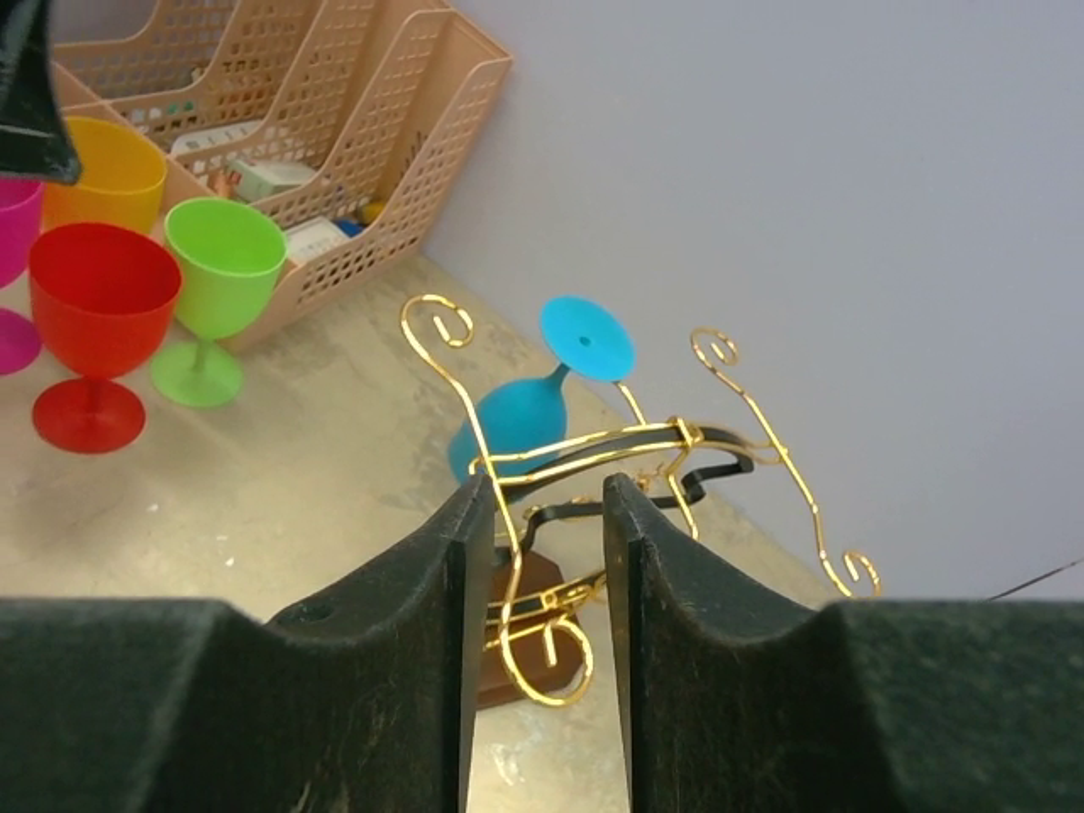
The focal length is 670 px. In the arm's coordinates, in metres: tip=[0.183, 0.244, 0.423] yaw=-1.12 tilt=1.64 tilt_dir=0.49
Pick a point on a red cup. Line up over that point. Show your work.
Red cup: at (104, 280)
Spot straight below the gripper: below the picture
Error right in the picture ~ -0.205 m
Error up in the picture ~ 0.289 m
Picture right, in the arm's axes = (cos(yaw), sin(yaw)) = (cos(-1.12), sin(-1.12)) = (0.436, -0.900)
Picture up, in the arm's axes = (-sin(yaw), cos(yaw)) = (0.900, 0.436)
Move = error right * picture right + error up * picture up = -0.205 * (0.436, -0.900) + 0.289 * (0.900, 0.436) = (0.171, 0.311) m
Goal = tip + move = (0.183, 0.244) + (0.171, 0.311) = (0.354, 0.555) m
Length of the move = sqrt(0.171**2 + 0.311**2) = 0.355 m
Lined up to begin with (within 0.02 m)? 0.355 >= 0.02, so no
